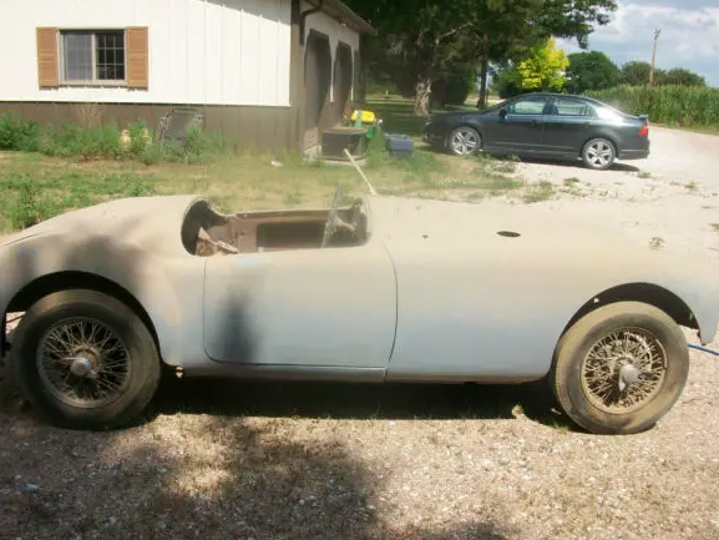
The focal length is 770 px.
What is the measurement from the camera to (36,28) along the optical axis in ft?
47.8

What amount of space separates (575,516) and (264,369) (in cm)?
148

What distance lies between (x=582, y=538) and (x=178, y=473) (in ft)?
5.52

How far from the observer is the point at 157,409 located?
3.95 metres

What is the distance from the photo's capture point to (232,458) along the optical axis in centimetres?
345

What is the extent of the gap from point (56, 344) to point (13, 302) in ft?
1.00

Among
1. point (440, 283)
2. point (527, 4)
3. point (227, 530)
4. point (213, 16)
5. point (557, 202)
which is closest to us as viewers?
point (227, 530)

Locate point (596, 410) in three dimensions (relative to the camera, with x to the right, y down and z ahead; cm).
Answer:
(116, 69, 379)

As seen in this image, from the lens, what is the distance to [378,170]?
13.9 metres

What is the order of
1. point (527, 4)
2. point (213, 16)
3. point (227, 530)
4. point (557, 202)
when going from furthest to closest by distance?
1. point (527, 4)
2. point (213, 16)
3. point (557, 202)
4. point (227, 530)

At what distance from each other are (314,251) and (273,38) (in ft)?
37.9

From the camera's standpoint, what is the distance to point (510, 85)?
75.3 metres

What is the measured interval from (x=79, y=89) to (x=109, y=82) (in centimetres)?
60

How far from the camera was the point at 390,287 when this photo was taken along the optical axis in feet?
11.5

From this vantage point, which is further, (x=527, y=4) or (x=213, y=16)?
(x=527, y=4)

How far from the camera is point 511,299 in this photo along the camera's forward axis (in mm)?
3562

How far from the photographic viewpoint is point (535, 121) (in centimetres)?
1681

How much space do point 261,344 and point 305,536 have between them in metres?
0.93

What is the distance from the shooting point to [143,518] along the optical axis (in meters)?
2.96

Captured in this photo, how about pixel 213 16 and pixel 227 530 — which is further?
pixel 213 16

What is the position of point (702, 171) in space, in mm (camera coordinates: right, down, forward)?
(7994, -2296, 18078)

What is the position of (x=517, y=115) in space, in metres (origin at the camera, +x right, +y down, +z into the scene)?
(3.46, -3.38, 16.94)
